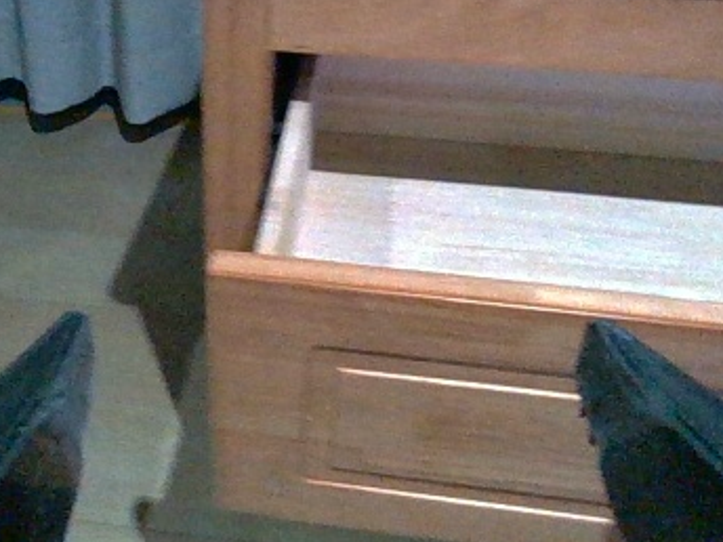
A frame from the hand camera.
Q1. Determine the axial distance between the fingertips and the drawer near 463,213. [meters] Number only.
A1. 0.363

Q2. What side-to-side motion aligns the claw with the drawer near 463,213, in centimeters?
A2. 12.1 right

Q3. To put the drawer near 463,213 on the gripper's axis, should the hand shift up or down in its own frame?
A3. down

